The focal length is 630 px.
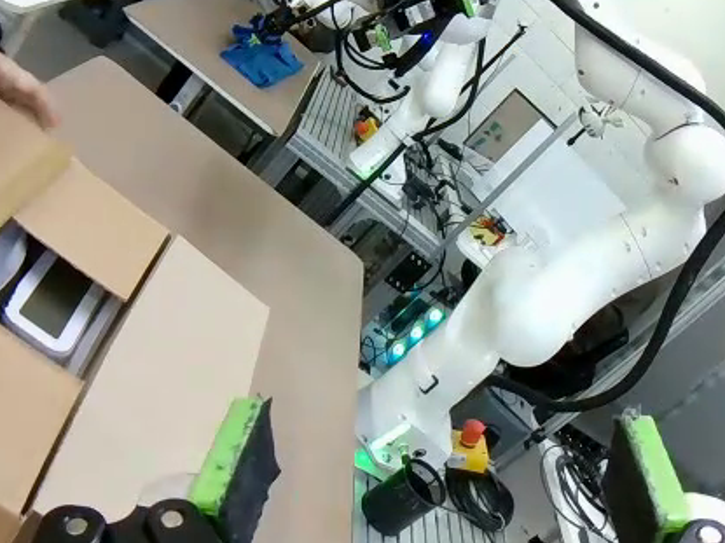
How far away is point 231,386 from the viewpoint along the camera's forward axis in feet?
1.718

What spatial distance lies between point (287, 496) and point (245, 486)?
1.760ft

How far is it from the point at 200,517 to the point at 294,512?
54.9 centimetres

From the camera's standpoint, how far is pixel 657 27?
3.088 metres

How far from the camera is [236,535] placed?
116 mm

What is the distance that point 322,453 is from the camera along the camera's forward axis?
710mm

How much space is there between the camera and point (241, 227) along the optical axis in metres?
1.027

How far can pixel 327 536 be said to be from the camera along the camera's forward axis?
1.991 feet

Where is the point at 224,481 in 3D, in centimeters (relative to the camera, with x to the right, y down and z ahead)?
(-2.7, 4.0, 11.5)

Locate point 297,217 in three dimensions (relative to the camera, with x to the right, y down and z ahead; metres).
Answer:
(-0.127, -0.106, 1.222)

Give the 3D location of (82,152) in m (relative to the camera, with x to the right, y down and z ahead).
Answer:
(-0.416, -0.175, 0.864)

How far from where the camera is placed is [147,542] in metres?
0.098

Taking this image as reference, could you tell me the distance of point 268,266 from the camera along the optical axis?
0.978m

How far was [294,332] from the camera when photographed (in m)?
0.879
